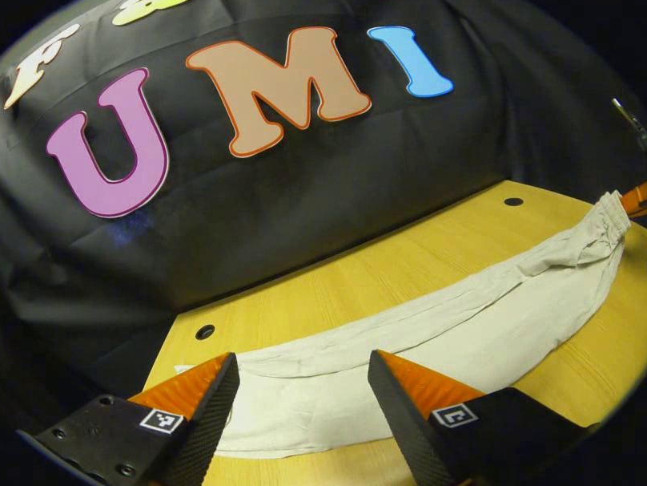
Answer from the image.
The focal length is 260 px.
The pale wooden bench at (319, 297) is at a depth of 49.6 cm.
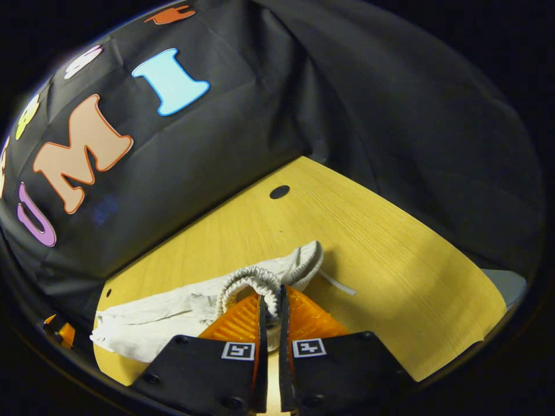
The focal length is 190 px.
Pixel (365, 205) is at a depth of 29.2 cm.
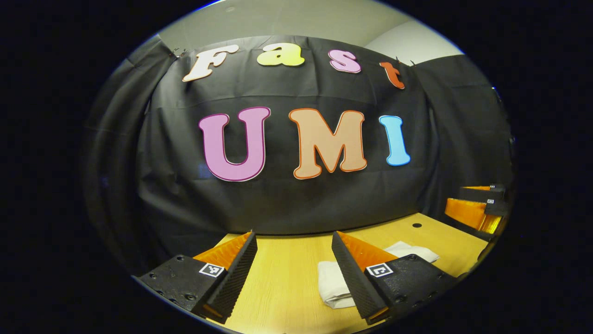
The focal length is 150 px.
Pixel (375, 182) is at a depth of 64.8 cm.
